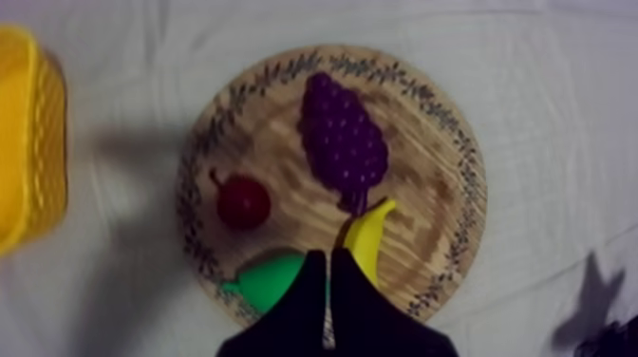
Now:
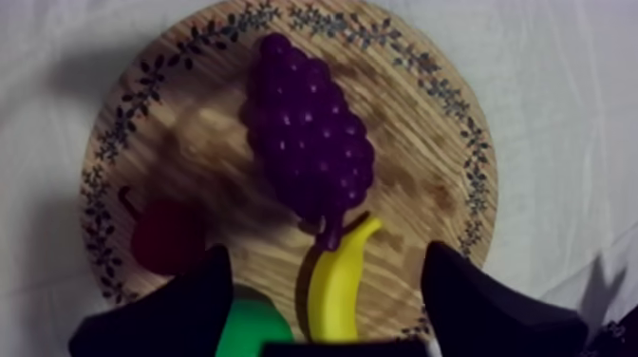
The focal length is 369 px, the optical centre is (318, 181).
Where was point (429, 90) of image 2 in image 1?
[428, 111]
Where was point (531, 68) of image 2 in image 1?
[511, 95]
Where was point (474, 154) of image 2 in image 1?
[465, 157]
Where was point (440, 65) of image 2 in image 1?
[435, 93]
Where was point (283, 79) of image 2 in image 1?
[326, 99]
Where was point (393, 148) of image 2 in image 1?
[404, 153]
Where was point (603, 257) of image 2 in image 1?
[597, 256]
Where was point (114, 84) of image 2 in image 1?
[209, 102]
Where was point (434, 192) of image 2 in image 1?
[436, 185]
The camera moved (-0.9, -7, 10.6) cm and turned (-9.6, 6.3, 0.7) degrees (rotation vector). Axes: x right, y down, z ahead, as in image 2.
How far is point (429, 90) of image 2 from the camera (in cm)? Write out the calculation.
In image 1: (428, 111)
Lens distortion: small
With the camera's turn undone = (428, 111) rotated by (9.6, -6.3, -0.7) degrees = (388, 46)
Parallax in y = 46 - 90 = -44 px
Pixels from centre = 46 - 181 = -135 px
Depth = (focal length * move down - pixels from centre * move ahead) / parallax = (369 * (-7) - (-135) * 10.6) / (-44) = (-2583 - (-1431)) / (-44) = -1152 / (-44) = 26.2 cm
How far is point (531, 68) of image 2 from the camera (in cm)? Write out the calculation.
In image 1: (511, 95)
Lens distortion: too large to triangulate
Estimated depth ~ 29.1 cm
